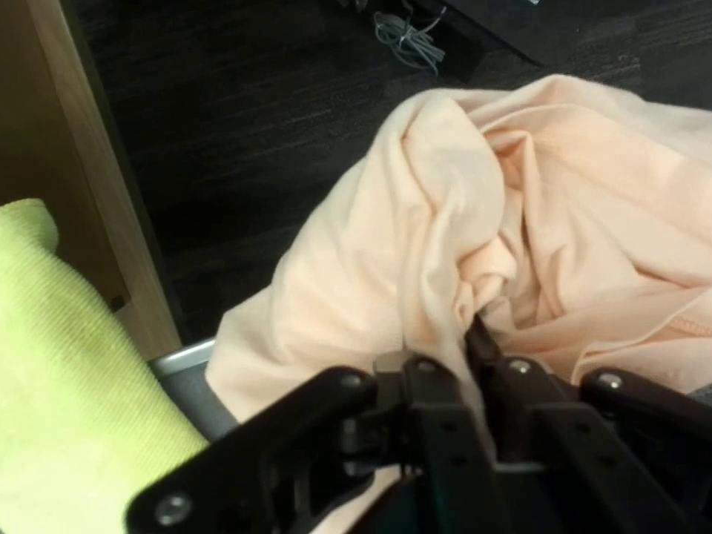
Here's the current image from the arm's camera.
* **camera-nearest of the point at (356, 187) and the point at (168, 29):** The point at (356, 187)
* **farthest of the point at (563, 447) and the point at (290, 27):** The point at (290, 27)
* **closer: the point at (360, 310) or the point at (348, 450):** The point at (348, 450)
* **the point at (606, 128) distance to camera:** 161 millimetres
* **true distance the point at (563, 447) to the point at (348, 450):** 46 millimetres
